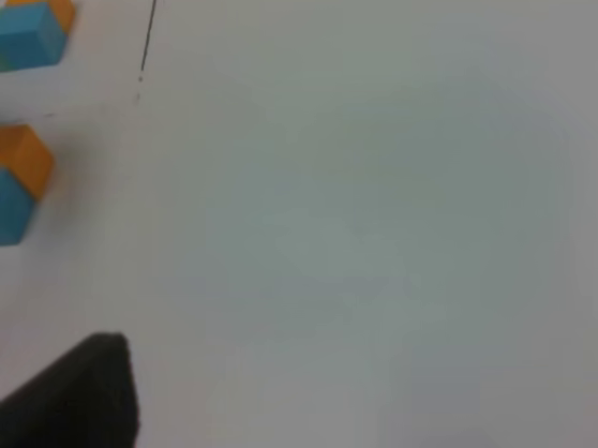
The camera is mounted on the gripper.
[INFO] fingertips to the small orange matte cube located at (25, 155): 37.7 centimeters
